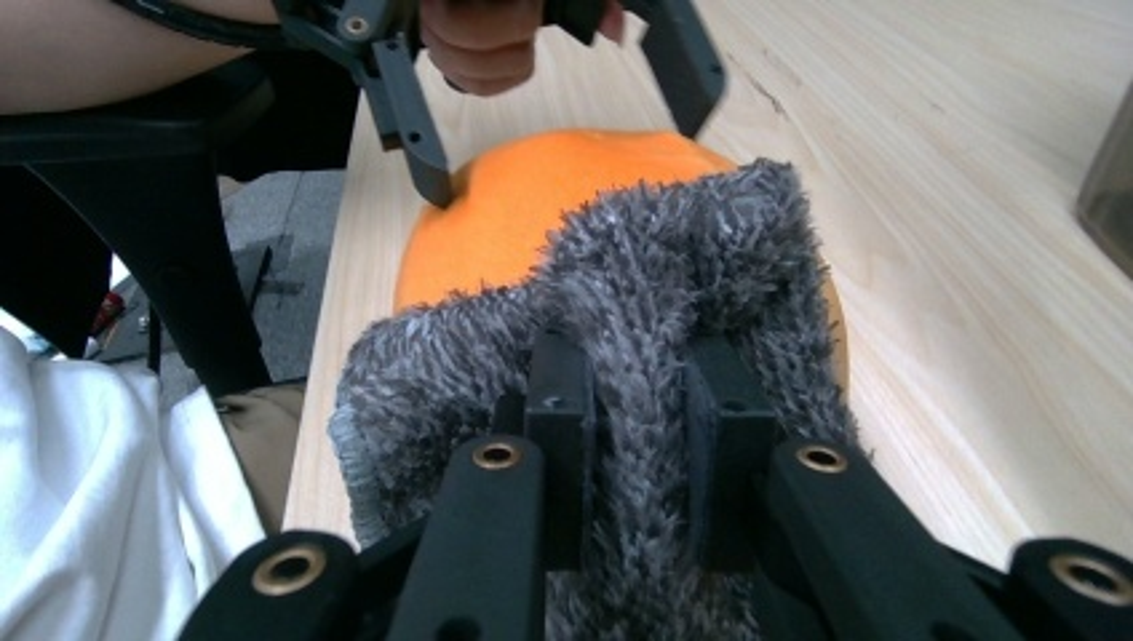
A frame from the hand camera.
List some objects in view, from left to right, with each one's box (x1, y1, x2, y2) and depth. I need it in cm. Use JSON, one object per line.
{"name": "white cloth", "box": [0, 329, 265, 641], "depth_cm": 24.1}
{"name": "black chair", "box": [0, 61, 273, 395], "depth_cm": 34.9}

